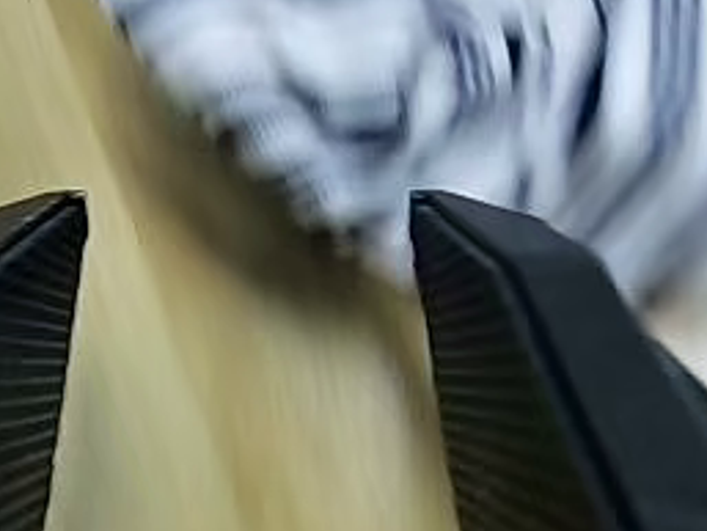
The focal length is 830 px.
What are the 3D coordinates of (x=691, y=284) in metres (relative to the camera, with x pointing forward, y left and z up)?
(0.119, -0.045, -0.002)

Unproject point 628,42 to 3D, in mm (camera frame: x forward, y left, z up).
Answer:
(128, -41, 34)

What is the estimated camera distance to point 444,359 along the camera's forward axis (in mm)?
97

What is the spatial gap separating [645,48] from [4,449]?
104mm

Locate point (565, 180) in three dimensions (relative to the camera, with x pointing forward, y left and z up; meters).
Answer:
(0.122, -0.030, 0.012)

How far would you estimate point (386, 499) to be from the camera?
0.11m

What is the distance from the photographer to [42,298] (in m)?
0.09

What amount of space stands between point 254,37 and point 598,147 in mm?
52

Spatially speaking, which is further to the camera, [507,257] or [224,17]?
[224,17]

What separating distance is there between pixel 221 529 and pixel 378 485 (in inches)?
0.85

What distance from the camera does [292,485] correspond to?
0.378 feet

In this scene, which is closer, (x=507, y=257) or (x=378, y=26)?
(x=507, y=257)

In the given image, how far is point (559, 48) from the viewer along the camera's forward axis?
0.425ft

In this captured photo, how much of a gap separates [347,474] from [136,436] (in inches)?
1.20

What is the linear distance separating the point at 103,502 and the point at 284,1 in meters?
0.08

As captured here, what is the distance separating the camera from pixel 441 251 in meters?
0.09

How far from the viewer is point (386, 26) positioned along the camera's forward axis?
0.12 metres

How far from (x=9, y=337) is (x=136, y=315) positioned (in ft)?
0.18

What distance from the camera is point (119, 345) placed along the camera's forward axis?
126 millimetres

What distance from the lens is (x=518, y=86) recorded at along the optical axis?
12.4cm
